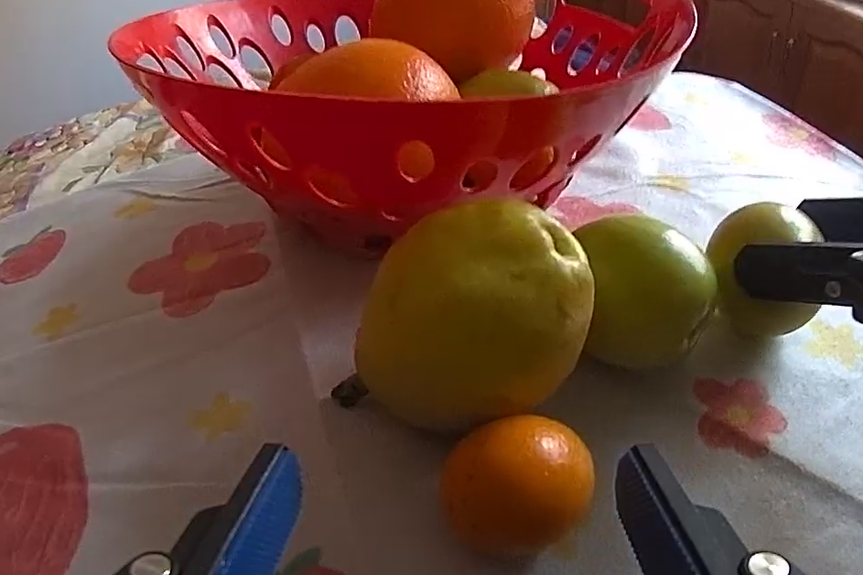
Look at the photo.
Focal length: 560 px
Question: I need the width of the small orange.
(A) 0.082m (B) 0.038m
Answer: (B) 0.038m

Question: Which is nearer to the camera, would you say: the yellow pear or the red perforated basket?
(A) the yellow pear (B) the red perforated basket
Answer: (A) the yellow pear

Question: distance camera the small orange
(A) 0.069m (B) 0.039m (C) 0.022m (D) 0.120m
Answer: (D) 0.120m

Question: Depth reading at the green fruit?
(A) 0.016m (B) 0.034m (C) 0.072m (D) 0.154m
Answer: (D) 0.154m

